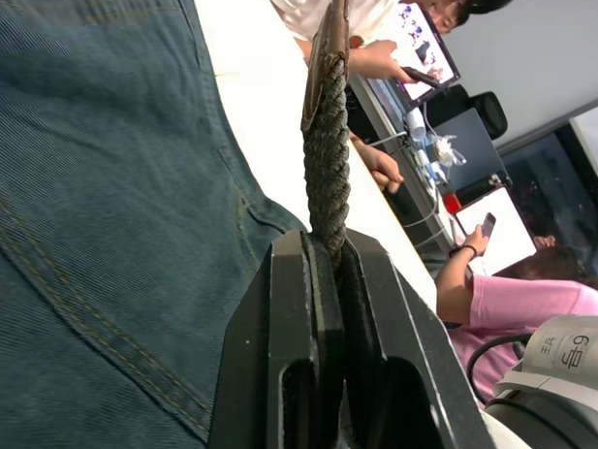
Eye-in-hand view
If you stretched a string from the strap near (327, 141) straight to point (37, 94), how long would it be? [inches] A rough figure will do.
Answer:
around 5 inches
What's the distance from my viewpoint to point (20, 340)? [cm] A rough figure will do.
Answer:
around 11 centimetres
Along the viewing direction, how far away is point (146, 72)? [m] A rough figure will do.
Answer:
around 0.21 metres
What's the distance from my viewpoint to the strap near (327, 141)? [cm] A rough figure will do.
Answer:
around 8 centimetres
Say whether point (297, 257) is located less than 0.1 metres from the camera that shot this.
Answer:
yes
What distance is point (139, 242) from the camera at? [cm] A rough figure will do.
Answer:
around 17 centimetres
